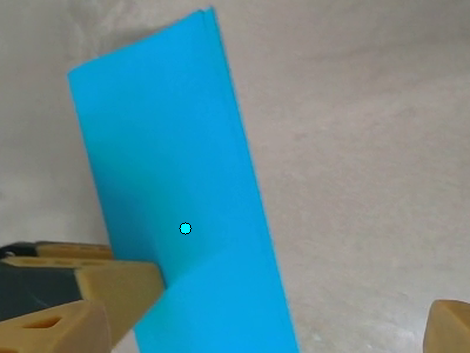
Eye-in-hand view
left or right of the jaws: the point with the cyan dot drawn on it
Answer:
Left
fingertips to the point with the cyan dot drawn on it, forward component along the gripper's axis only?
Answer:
10.1 cm
